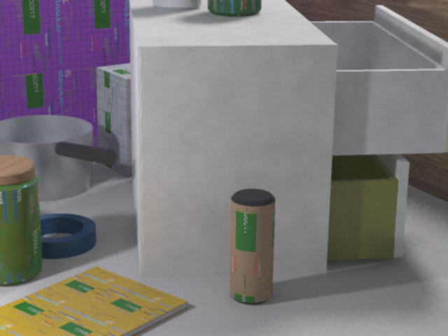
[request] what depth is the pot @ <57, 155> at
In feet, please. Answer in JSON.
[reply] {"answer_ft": 5.0}
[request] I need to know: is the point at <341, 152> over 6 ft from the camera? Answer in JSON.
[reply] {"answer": false}
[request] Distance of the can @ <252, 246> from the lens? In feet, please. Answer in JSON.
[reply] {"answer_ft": 3.8}
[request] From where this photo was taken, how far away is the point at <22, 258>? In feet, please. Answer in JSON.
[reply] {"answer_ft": 4.0}
